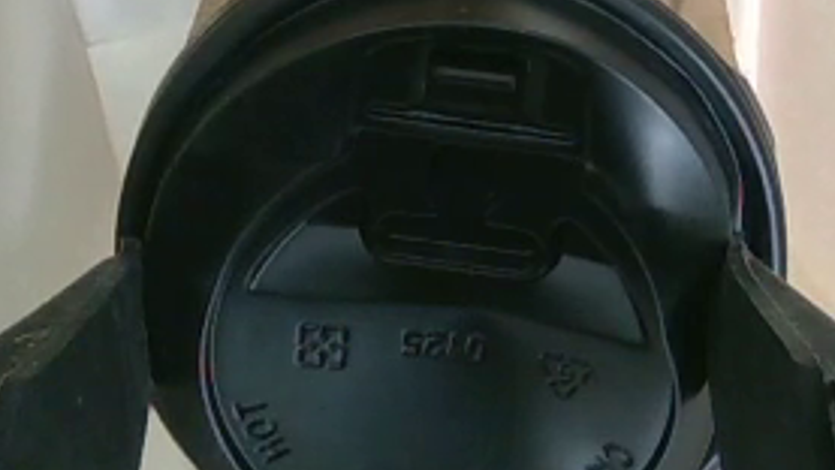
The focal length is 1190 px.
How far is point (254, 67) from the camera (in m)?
0.13
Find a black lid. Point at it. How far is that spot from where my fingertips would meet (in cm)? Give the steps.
Where the fingertips would meet: at (432, 283), depth ≈ 14.9 cm
Black lid: at (444, 188), depth ≈ 12.8 cm
Ahead = object depth - fingertip depth = 12.8 - 14.9 = -2.1 cm
Right of the fingertips ≈ 0.2 cm
Down from the fingertips ≈ -1.3 cm
Distance = sqrt(ahead^2 + right^2 + down^2) = sqrt((-2.1)^2 + 0.2^2 + (-1.3)^2) = 2.5 cm
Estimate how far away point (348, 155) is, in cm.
12.7
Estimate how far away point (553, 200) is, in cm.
12.9
